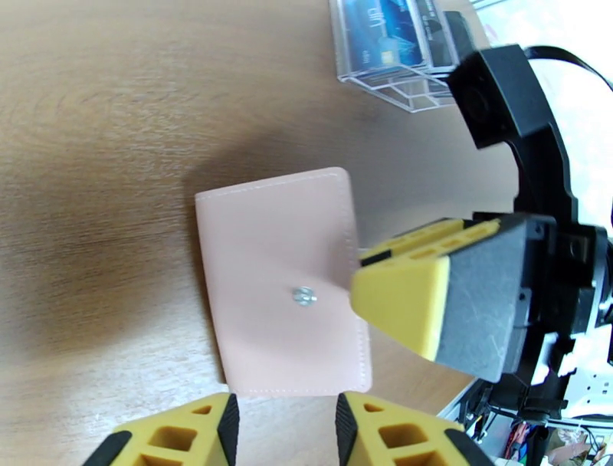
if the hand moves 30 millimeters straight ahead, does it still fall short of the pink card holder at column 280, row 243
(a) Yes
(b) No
a
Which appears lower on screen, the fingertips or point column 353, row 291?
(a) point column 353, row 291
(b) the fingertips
b
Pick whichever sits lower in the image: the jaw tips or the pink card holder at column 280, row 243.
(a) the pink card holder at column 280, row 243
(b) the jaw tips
b
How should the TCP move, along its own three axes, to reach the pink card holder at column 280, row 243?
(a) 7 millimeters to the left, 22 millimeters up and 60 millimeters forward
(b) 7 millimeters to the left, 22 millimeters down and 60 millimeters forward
a
